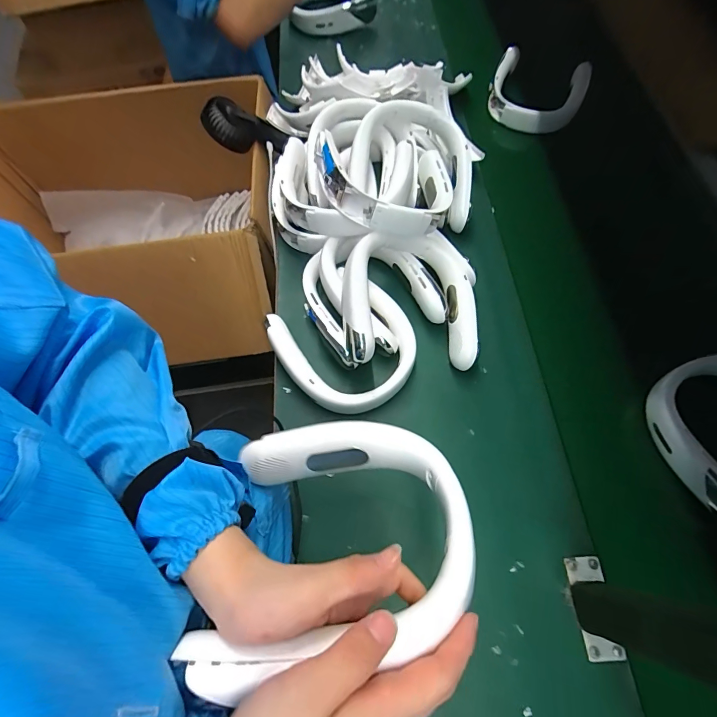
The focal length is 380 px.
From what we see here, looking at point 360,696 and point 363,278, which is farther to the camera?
point 363,278

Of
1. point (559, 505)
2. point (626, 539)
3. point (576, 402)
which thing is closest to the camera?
point (559, 505)

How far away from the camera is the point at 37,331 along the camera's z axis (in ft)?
0.740

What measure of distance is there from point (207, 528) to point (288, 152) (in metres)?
0.661

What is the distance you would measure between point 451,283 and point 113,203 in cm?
94.1

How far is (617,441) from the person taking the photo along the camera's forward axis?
626mm

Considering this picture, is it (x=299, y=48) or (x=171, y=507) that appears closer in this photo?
(x=171, y=507)

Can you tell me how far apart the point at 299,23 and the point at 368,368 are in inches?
37.32

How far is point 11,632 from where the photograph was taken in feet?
0.438

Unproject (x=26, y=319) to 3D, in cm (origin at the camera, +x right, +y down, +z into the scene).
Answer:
(-19.5, -2.3, 22.4)

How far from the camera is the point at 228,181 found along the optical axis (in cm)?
99.8

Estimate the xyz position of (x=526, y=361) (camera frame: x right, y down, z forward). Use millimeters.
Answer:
(258, 4, 587)

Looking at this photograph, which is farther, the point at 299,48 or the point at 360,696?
the point at 299,48

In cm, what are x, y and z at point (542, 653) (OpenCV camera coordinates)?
(20.2, 32.4, 41.9)

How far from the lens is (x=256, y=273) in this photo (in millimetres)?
629

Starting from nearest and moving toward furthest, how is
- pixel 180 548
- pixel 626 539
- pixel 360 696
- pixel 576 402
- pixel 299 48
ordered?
pixel 360 696 < pixel 180 548 < pixel 626 539 < pixel 576 402 < pixel 299 48

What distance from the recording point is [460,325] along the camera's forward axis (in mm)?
542

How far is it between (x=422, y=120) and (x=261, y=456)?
613mm

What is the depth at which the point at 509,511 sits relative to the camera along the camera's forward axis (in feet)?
1.579

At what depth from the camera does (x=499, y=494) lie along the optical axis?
0.491m

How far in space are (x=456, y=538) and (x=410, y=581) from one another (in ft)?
0.138

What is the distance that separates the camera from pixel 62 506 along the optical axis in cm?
18.9

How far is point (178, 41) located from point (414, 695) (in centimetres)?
121.2
